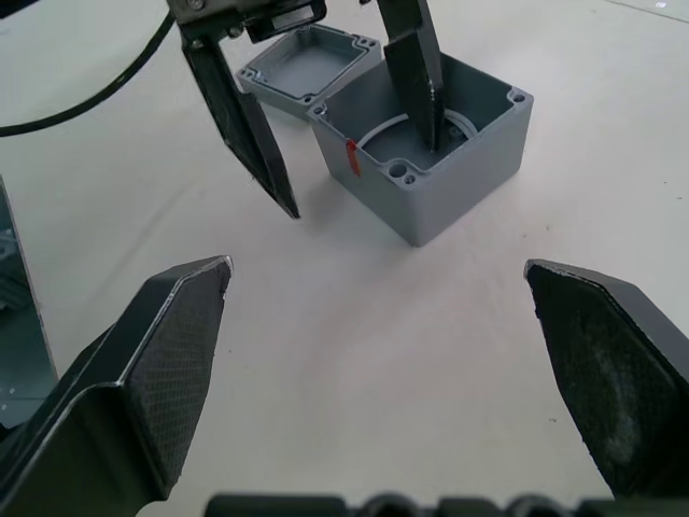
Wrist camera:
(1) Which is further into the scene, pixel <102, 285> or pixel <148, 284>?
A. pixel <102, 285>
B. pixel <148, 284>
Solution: A. pixel <102, 285>
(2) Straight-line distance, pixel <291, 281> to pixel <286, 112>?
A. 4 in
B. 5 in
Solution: B. 5 in
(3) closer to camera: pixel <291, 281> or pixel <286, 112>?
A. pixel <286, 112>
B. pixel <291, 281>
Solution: B. pixel <291, 281>
